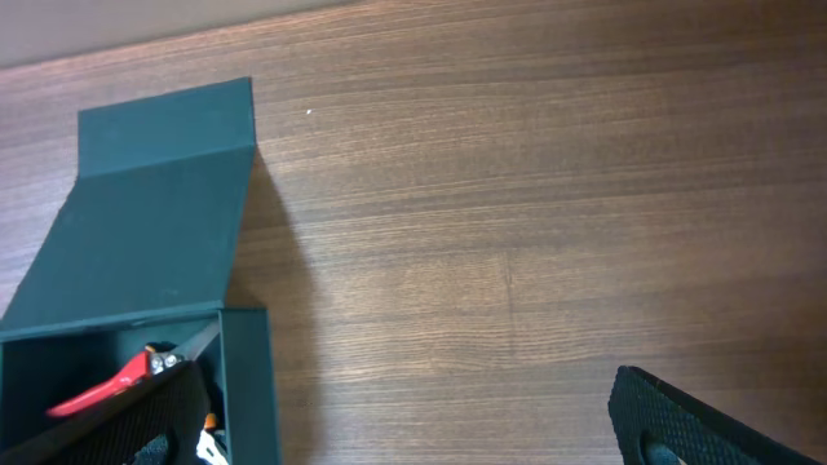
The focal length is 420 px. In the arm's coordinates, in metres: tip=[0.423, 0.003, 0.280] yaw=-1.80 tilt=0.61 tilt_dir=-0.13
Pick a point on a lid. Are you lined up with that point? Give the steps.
Lid: pixel (133, 258)
Spot straight below the gripper: (434, 326)
Gap right in the picture ≈ -0.262 m
Gap up in the picture ≈ 0.057 m
Picture right, in the arm's axes = (cos(yaw), sin(yaw)) = (cos(-1.80), sin(-1.80)) = (-0.227, -0.974)
Picture up, in the arm's axes = (-sin(yaw), cos(yaw)) = (0.974, -0.227)
Move = gap right · picture right + gap up · picture up = -0.262 · (-0.227, -0.974) + 0.057 · (0.974, -0.227) = (0.115, 0.242) m
Target = tip + move = (0.423, 0.003) + (0.115, 0.242) = (0.538, 0.245) m
Distance to move = √(0.115² + 0.242²) = 0.268 m
Lined up (within 0.02 m)? 0.268 ≥ 0.02, so no
